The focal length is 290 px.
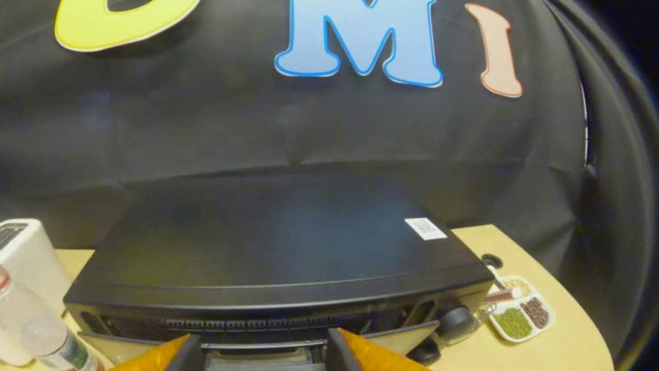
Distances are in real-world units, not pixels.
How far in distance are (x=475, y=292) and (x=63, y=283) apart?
1.829 ft

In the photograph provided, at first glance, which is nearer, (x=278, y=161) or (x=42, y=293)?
(x=42, y=293)

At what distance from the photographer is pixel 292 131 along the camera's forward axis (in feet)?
1.598

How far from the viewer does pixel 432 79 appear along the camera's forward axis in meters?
0.540

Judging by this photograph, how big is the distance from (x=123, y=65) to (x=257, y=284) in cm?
46.7

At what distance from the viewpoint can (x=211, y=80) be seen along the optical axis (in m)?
0.411

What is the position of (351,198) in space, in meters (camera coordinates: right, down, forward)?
(0.025, 0.016, 0.317)

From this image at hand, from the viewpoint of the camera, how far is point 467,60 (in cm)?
54.6

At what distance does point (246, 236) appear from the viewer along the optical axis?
0.725 feet

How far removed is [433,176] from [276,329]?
54.8cm

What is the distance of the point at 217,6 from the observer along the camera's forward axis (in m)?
0.363

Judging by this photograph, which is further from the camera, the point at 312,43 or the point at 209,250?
the point at 312,43

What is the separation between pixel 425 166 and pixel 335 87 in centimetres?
27.3

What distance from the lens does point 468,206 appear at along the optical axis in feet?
2.248

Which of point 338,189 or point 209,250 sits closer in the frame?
point 209,250

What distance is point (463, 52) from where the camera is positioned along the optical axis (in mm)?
536

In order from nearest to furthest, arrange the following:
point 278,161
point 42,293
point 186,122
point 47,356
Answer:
point 47,356 < point 42,293 < point 186,122 < point 278,161

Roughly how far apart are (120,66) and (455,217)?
82.8 centimetres

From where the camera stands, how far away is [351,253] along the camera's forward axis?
0.210m

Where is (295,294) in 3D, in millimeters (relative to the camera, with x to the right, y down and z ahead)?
(-19, 77, 161)

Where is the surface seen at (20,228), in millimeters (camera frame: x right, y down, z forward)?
(-458, 59, 221)

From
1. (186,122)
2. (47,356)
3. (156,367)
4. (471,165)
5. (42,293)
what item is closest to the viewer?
(156,367)

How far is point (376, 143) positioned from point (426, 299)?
0.407m
